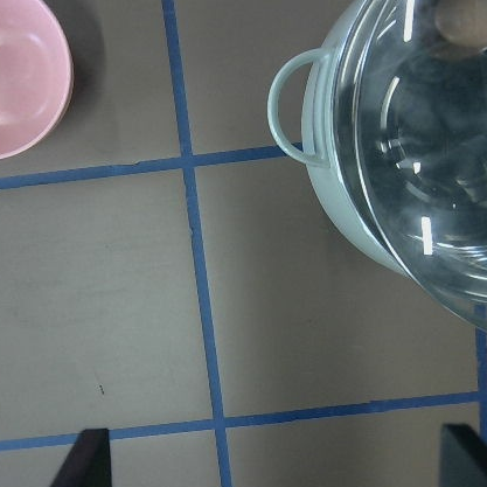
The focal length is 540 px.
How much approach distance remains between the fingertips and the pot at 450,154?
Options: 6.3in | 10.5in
10.5in
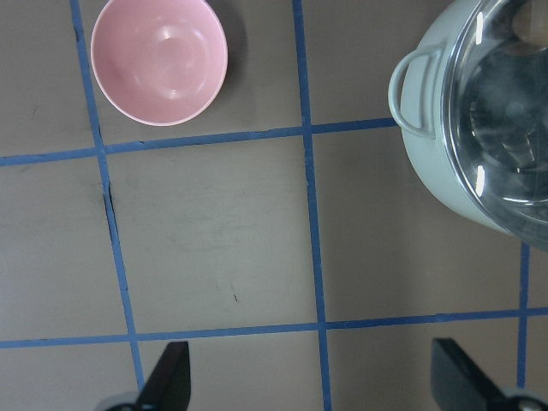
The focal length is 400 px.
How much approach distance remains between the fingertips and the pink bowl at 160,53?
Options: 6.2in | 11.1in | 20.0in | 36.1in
11.1in
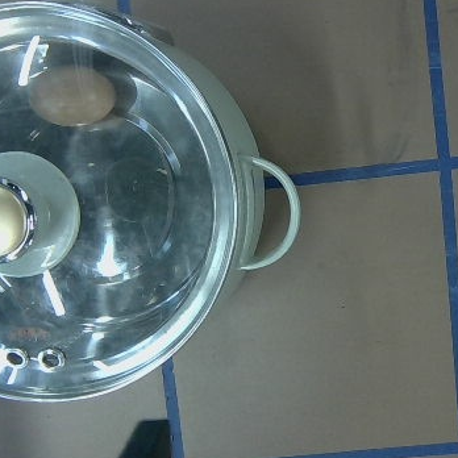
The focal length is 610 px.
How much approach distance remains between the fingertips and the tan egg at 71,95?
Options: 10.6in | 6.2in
10.6in
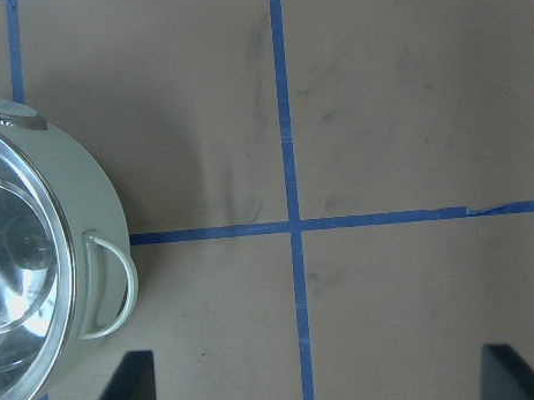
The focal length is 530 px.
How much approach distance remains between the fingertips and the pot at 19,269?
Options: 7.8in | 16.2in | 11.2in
11.2in
